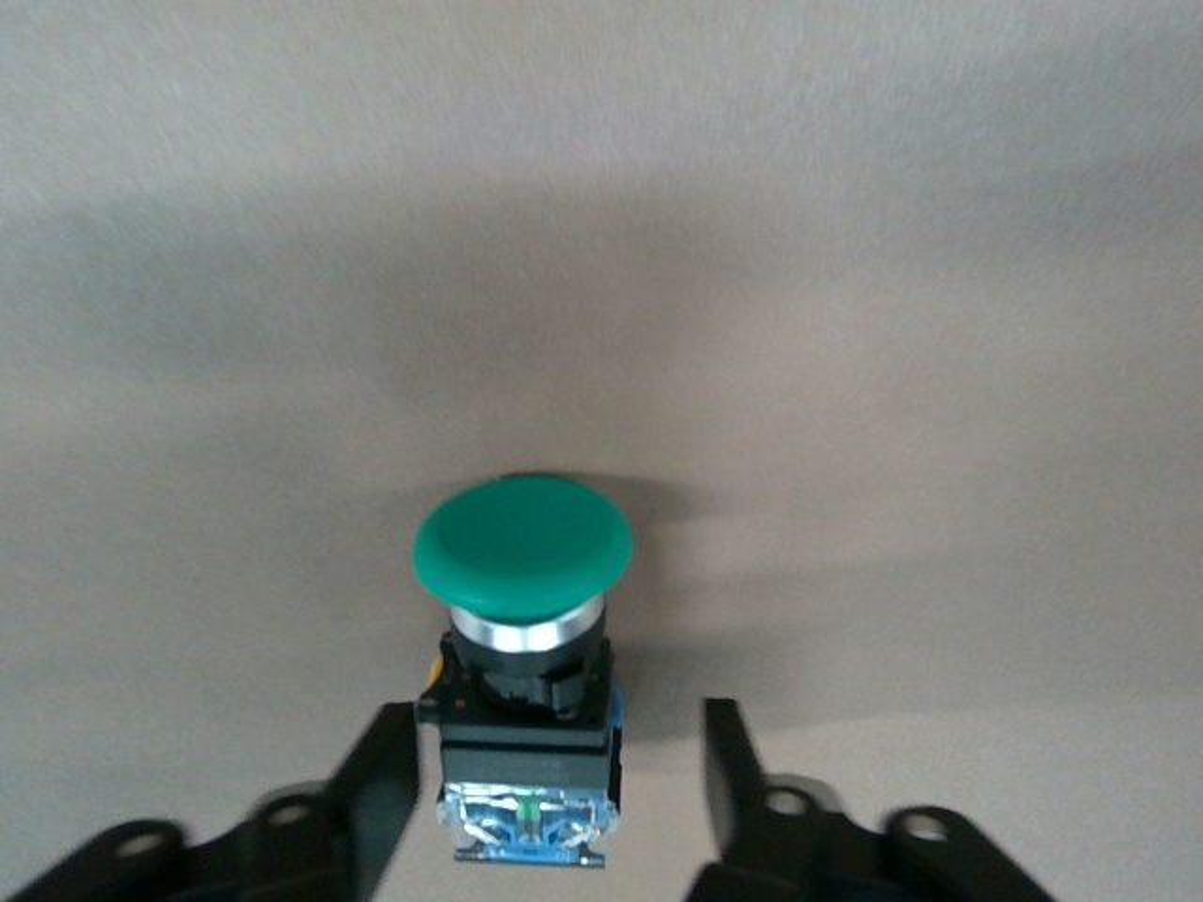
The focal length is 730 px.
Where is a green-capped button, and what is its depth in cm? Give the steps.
Position in the image: (519, 549)
Edges: (414, 548), (632, 548)
Apparent size = 632 - 414 = 218 px
Real size ≈ 3.8 cm
Depth = focal length * real size / apparent size = 730 * 3.8 / 218 = 12.7 cm
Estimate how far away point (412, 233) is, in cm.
12.7
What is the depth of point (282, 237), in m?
0.13
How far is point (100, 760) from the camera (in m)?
0.18
